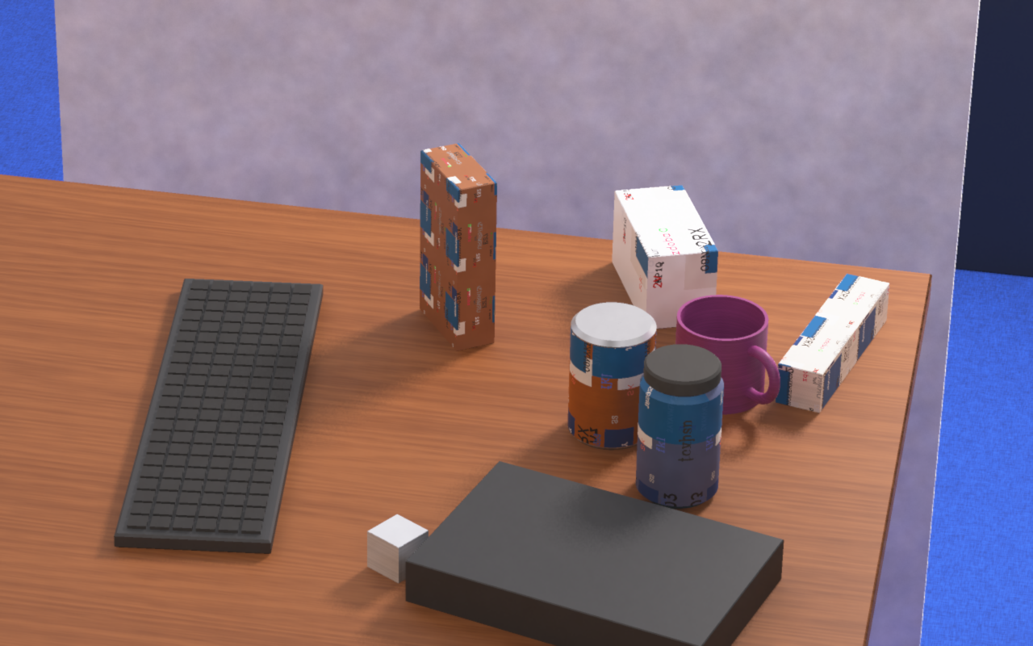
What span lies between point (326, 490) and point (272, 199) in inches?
32.88

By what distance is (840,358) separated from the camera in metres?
3.146

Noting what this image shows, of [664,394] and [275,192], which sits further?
[275,192]

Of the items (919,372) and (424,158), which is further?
(919,372)

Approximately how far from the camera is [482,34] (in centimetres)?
363.7

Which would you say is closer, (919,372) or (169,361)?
(169,361)

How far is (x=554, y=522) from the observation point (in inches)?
113.78

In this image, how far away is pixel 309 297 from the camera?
3254 mm

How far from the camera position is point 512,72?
11.983 ft

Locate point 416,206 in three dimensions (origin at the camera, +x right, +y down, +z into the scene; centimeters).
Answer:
(-10.6, -12.4, 375.2)

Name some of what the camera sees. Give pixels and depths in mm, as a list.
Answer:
- box (591, 566): 2836 mm
- can (608, 373): 3021 mm

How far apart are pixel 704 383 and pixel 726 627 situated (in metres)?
0.234

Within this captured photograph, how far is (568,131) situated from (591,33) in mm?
116

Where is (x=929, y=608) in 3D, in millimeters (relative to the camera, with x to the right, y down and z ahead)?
(517, 357, 4416)

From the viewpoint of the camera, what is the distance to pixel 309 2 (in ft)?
11.998

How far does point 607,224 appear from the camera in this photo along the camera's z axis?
12.205 feet

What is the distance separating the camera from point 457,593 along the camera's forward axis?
2829 mm

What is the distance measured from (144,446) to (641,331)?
0.437 metres
